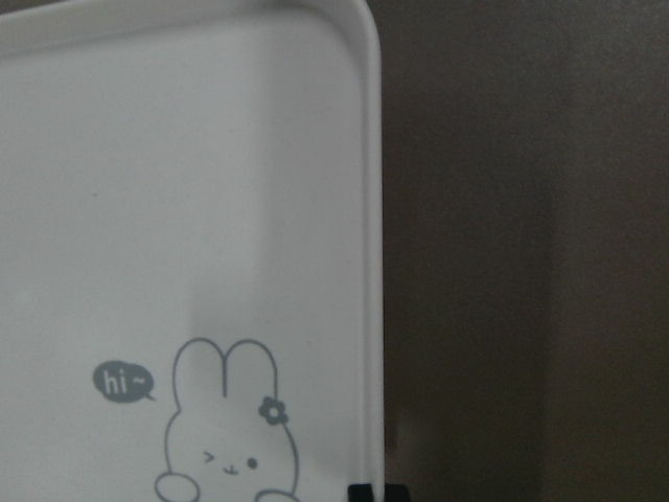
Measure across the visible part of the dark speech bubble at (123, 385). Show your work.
Physical size ≈ 1.7 cm
Edges: (123, 362), (123, 403)
Size in pixels = 403 - 362 = 41 px
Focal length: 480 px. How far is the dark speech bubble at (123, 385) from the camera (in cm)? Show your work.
Depth = focal length × physical size / size in pixels = 480 × 1.7 / 41 = 19.9 cm
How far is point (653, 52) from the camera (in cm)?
16.1
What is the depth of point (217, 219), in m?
0.184
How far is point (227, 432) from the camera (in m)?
0.185
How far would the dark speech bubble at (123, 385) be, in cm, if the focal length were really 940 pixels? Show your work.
Depth = focal length × physical size / size in pixels = 940 × 1.7 / 41 = 39.0 cm
